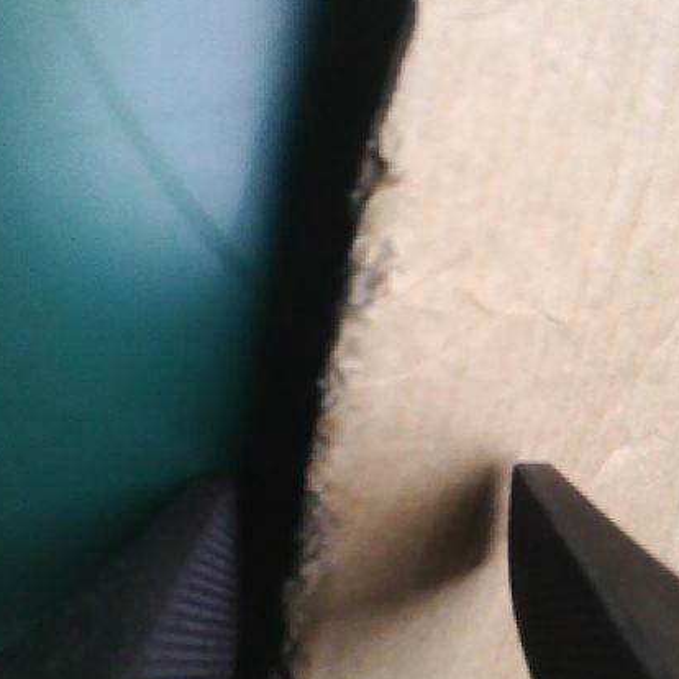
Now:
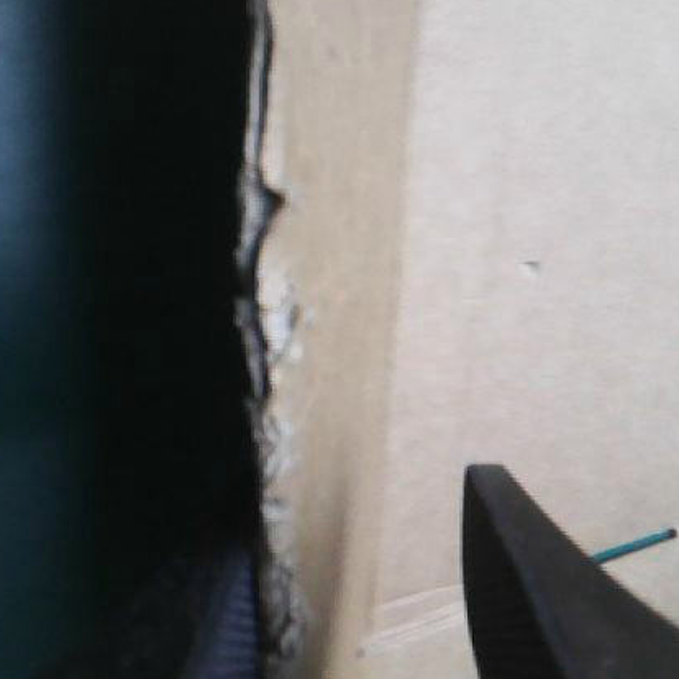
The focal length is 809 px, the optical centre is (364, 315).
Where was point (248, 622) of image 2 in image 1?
on the gripper
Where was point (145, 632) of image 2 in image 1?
on the gripper
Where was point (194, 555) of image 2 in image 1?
on the gripper
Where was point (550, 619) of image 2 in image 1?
on the gripper
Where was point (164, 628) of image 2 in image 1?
on the gripper
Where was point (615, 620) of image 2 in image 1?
on the gripper
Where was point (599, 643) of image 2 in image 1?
on the gripper
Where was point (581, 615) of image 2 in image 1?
on the gripper
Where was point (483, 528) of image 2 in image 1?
on the gripper
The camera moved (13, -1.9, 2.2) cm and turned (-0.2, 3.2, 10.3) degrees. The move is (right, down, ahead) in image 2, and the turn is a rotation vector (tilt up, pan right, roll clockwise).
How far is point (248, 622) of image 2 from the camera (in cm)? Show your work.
Same point in image 1: it moves with the camera, so can't triangulate
Depth by eye ≈ 9.2 cm
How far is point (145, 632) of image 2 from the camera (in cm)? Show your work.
Same point in image 1: it moves with the camera, so can't triangulate
Depth by eye ≈ 7.7 cm
